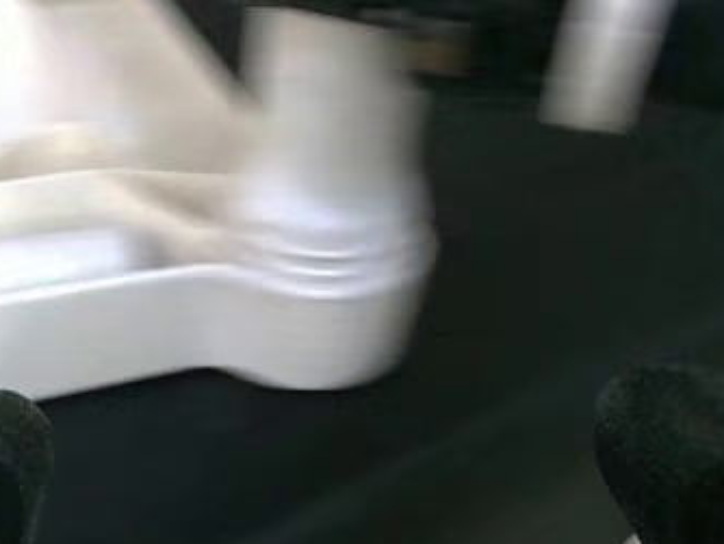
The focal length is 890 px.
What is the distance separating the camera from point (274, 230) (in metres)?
0.21

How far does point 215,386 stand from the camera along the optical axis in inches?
8.70

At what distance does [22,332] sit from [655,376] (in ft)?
0.46

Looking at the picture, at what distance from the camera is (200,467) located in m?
0.20

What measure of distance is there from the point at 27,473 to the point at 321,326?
13.9 cm

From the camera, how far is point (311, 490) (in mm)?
201

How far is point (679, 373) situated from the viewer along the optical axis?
0.313 feet

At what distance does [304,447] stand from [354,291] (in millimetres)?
40

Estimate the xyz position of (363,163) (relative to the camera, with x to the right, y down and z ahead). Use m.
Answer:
(0.000, -0.024, 0.200)

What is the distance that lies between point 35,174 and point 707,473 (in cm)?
19.5

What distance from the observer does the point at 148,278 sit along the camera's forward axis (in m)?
0.20

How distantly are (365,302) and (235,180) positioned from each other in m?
0.04

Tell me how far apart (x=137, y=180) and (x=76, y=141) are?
0.03m

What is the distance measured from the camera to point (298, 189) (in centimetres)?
20.5

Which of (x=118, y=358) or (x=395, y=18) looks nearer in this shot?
(x=395, y=18)

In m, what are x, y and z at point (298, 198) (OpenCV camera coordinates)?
(-0.015, -0.017, 0.206)

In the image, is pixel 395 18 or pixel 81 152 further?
pixel 81 152

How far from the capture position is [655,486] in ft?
0.29

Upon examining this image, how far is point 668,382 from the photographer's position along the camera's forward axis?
9.3 centimetres

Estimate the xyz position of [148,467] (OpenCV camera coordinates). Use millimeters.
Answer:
(-49, 45, 196)
